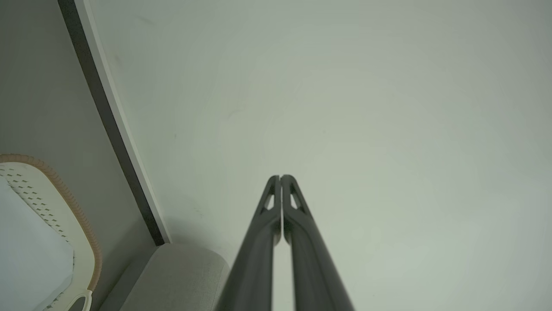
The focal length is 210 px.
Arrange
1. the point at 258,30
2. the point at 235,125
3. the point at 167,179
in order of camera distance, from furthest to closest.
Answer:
the point at 167,179, the point at 235,125, the point at 258,30

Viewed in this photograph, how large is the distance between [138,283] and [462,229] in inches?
41.83

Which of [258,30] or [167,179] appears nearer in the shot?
[258,30]

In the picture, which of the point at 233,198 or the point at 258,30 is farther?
the point at 233,198

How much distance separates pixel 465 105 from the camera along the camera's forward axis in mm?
516

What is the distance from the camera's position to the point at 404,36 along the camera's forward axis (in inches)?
17.79

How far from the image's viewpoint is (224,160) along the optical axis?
2.030 feet

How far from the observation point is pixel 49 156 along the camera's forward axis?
0.418 metres

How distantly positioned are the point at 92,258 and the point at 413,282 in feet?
3.579

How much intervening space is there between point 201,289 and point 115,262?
0.895 ft

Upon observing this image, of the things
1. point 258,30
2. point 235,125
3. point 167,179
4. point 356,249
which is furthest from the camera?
point 356,249

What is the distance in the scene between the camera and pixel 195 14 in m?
0.441

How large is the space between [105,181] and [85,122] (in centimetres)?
16.3

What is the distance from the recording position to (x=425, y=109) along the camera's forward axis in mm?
527

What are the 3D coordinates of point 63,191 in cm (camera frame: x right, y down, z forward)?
(-34.1, 4.2, 31.8)

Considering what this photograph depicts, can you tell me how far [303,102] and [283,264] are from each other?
2.048ft

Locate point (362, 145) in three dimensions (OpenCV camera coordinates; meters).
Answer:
(0.237, -0.055, 0.583)

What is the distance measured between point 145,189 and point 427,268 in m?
1.082

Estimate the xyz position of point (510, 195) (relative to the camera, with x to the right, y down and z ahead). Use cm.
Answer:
(74.3, 9.6, 62.9)

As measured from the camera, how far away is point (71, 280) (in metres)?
0.392

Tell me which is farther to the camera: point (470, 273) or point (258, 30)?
point (470, 273)

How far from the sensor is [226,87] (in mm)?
515

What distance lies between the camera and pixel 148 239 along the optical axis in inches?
29.61
